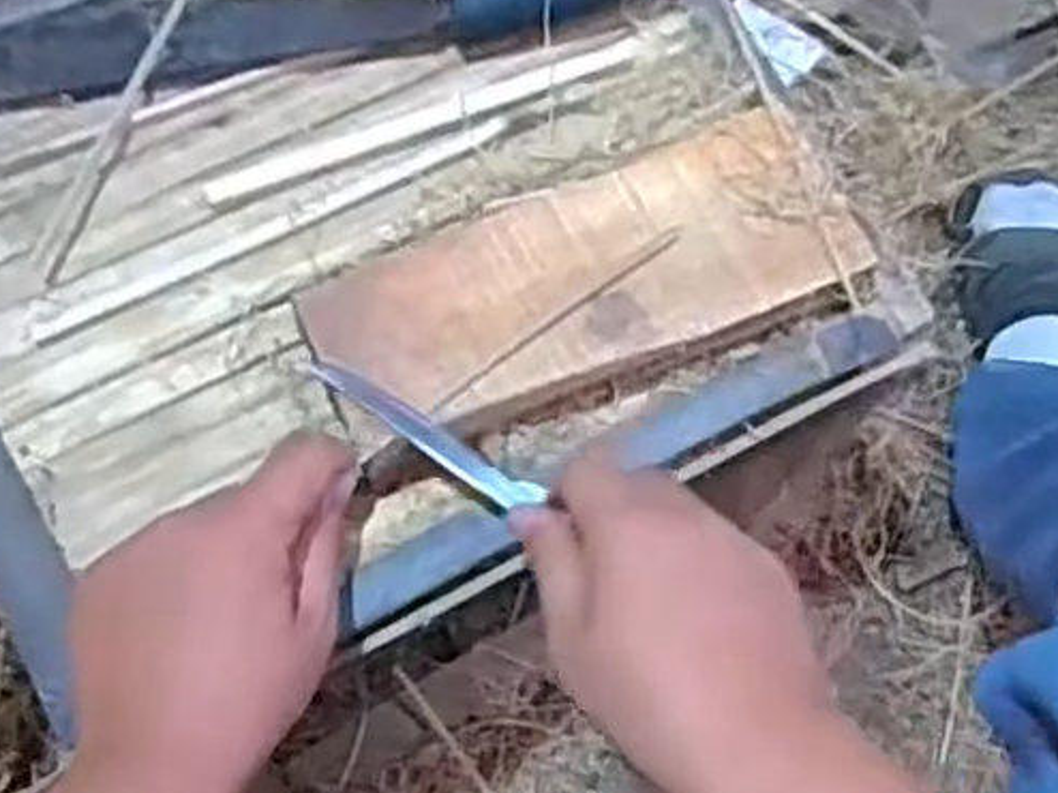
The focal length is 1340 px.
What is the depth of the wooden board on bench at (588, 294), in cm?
56.1
